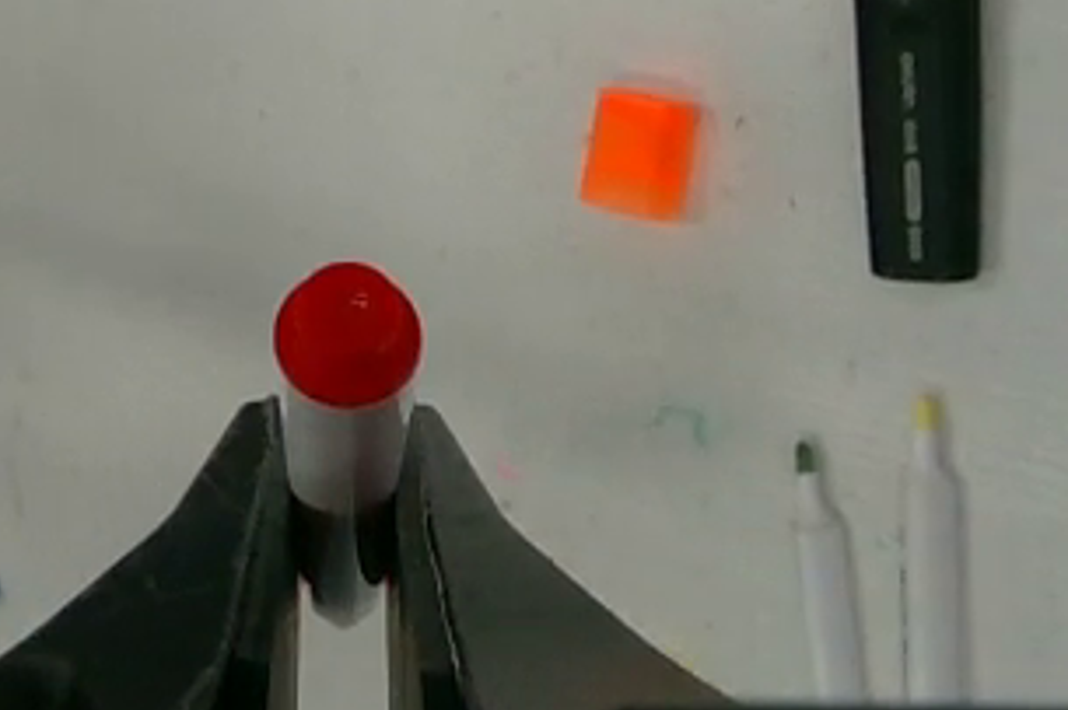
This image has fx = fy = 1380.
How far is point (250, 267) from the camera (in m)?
0.45
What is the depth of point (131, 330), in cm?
48.8
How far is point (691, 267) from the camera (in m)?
0.35
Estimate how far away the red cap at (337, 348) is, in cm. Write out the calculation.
Real size: about 1.1 cm
Endpoints: (296, 390), (398, 289)
Apparent size = sqrt((398 - 296)^2 + (390 - 289)^2) = 144 px
Distance from the camera = focal length * real size / apparent size = 1380 * 1.1 / 144 = 10.5 cm
